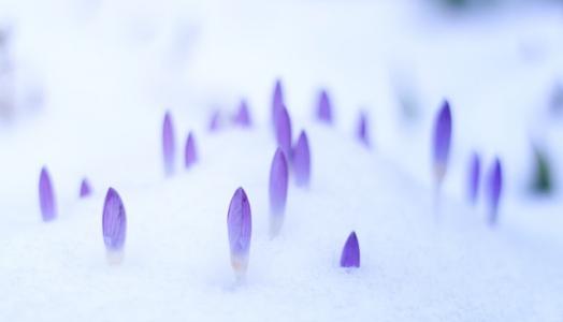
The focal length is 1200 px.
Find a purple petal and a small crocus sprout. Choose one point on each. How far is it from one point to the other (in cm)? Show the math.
Purple petal: pixel (277, 191), depth ≈ 63.6 cm
Small crocus sprout: pixel (240, 232), depth ≈ 59.5 cm
Difference in the image plane ≈ 2.7 cm
Depth difference = 63.6 - 59.5 = 4.1 cm
Distance = sqrt(difference in the image plane^2 + depth difference^2) = sqrt(2.7^2 + 4.1^2) = 4.9 cm
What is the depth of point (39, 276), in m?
0.61
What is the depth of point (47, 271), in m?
0.61
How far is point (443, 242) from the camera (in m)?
0.69
